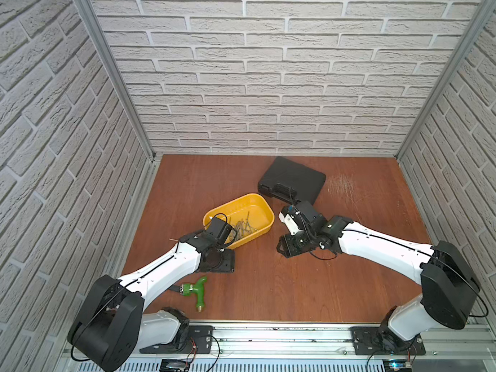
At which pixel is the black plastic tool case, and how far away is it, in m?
(289, 180), 1.076 m
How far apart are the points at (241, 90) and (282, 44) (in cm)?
22.7
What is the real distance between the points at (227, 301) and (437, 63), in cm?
109.0
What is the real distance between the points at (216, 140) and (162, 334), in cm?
81.8
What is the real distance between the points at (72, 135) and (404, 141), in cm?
127.4
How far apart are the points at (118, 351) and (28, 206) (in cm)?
42.9
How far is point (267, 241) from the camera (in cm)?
95.1
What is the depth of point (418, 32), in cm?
84.8
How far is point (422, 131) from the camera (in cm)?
110.9
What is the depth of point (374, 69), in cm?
94.7
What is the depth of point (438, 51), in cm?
89.4
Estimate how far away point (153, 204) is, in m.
1.062
